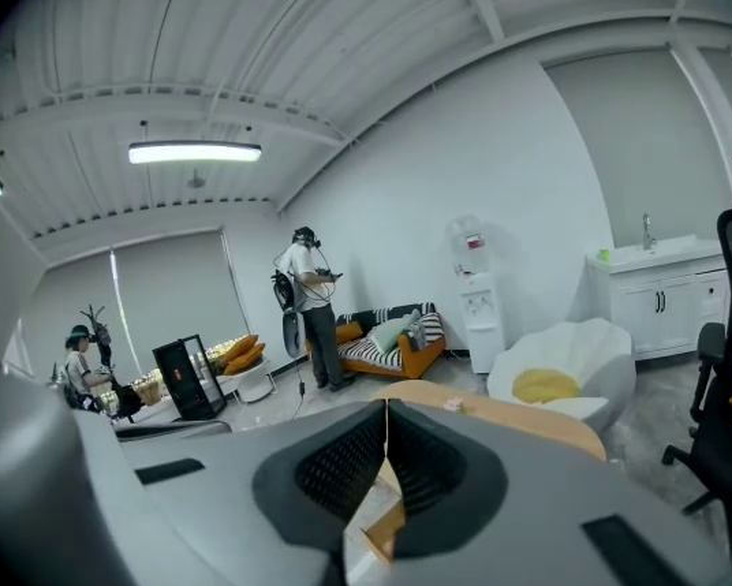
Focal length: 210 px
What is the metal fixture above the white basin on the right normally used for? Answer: It is normally used to run water into the basin for washing.
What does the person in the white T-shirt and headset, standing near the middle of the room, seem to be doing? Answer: They seem to be operating a handheld device while wearing a headset.
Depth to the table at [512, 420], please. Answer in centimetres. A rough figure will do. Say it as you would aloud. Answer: fifty-two centimetres
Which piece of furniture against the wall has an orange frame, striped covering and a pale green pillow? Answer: Sofa
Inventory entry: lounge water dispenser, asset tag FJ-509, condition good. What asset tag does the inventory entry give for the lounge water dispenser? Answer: The asset tag given is FJ-509.
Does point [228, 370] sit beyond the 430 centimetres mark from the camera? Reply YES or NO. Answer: NO
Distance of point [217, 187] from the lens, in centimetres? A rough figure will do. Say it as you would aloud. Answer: two hundred thirty-seven centimetres
